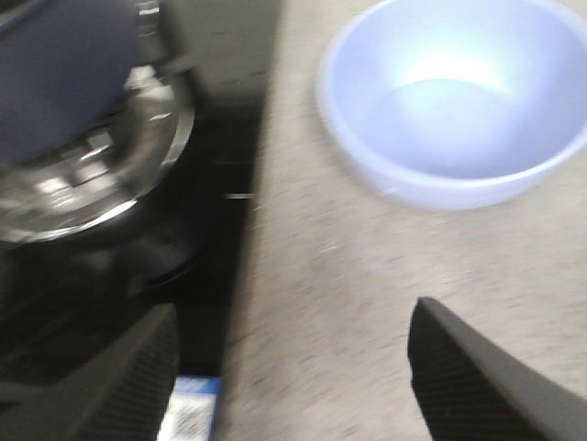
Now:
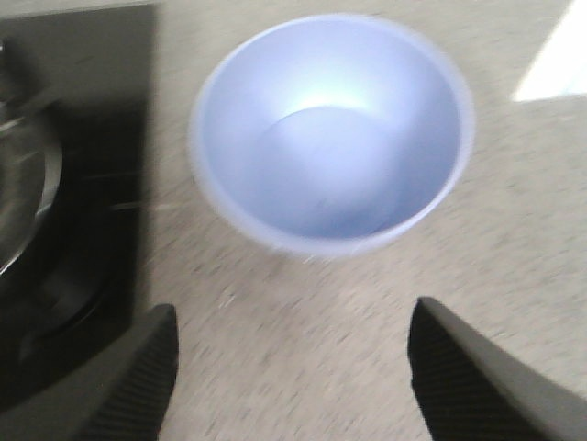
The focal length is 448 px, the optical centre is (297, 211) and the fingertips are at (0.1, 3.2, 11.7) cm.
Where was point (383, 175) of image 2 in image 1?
[503, 142]
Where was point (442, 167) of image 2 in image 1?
[572, 126]
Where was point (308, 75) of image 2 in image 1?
[433, 44]
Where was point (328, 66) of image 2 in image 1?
[455, 35]
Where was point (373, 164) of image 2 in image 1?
[492, 133]
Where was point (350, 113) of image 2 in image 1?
[470, 86]
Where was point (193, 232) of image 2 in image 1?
[304, 185]
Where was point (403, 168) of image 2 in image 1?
[525, 135]
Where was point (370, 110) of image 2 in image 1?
[492, 82]
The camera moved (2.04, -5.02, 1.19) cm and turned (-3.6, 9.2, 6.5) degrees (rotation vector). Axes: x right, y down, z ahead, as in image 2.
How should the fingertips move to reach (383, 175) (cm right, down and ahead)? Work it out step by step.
Same point in image 1: (503, 142)
Lens distortion: small
Without the rotation = (503, 142) rotated by (3.6, -9.2, -6.5) degrees = (413, 100)
Parallax in y = 100 - 175 = -75 px
Pixels from centre = 100 - 211 = -111 px
Depth = (focal length * move down - pixels from centre * move ahead) / parallax = (448 * (-5.02) - (-111) * 1.19) / (-75) = (-2248.96 - (-132.09)) / (-75) = -2116.87 / (-75) = 28.2 cm
Right of the camera = (x - centre x) * depth / focal length = (383 - 297) * 28.2 / 448 = 5.4 cm
Down from the camera = (y - centre y) * depth / focal length = (175 - 211) * 28.2 / 448 = -2.3 cm
Offset = (right, down, depth) - fingertips = (5.4, -2.3, 28.2) - (0.1, 3.2, 11.7) = (5.3, -5.5, 16.5) cm
Between the fingers? no
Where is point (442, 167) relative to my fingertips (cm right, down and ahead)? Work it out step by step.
Same point in image 1: (572, 126)
Lens distortion: small
Without the rotation = (572, 126) rotated by (3.6, -9.2, -6.5) degrees = (473, 79)
Parallax in y = 79 - 167 = -88 px
Pixels from centre = 79 - 211 = -132 px
Depth = (focal length * move down - pixels from centre * move ahead) / parallax = (448 * (-5.02) - (-132) * 1.19) / (-88) = (-2248.96 - (-157.08)) / (-88) = -2091.88 / (-88) = 23.8 cm
Right of the camera = (x - centre x) * depth / focal length = (442 - 297) * 23.8 / 448 = 7.7 cm
Down from the camera = (y - centre y) * depth / focal length = (167 - 211) * 23.8 / 448 = -2.3 cm
Offset = (right, down, depth) - fingertips = (7.7, -2.3, 23.8) - (0.1, 3.2, 11.7) = (7.6, -5.5, 12.1) cm
Between the fingers? no
